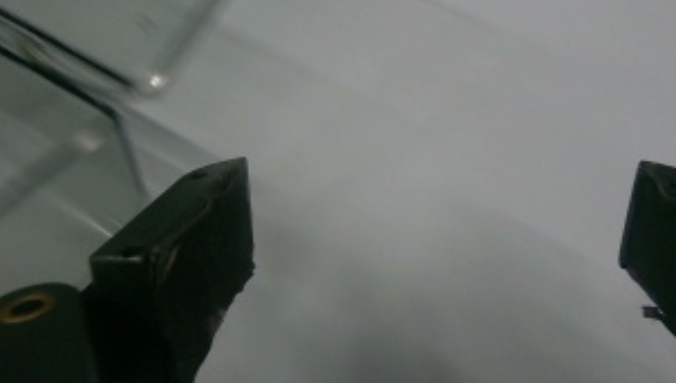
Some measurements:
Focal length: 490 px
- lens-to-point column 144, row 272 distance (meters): 0.064
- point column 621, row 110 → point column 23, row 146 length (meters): 0.228
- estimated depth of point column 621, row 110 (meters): 0.202
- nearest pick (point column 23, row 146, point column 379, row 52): point column 23, row 146
